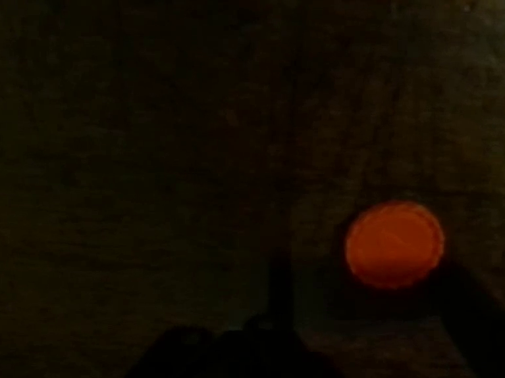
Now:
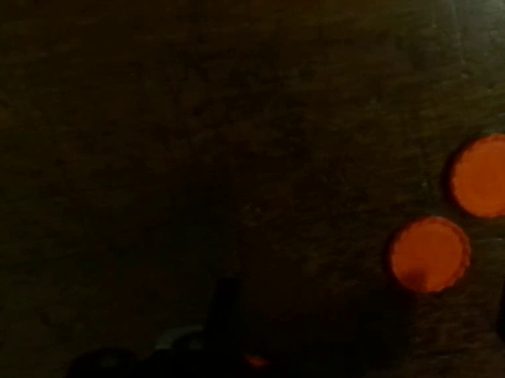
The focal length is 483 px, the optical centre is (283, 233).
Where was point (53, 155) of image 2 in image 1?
out of view
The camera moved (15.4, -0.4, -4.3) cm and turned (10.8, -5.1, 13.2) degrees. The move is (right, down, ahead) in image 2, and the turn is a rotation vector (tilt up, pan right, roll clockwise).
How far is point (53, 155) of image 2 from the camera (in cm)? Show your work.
Same point in image 1: out of view, so can't triangulate
Estimated depth ≈ 17.8 cm
